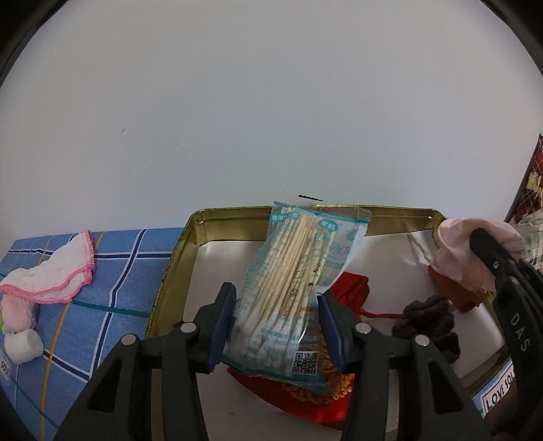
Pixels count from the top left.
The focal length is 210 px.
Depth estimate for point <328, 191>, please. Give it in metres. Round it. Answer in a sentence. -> Seen from the camera, point <328, 191> lies at a depth of 0.24 m.
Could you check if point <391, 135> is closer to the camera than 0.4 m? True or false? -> True
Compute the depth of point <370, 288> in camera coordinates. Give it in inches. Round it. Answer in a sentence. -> Point <370, 288> has a depth from the camera of 7 in.
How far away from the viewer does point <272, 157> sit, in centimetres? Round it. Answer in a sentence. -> From the lens, point <272, 157> is about 20 cm away.
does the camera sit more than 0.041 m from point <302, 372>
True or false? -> True
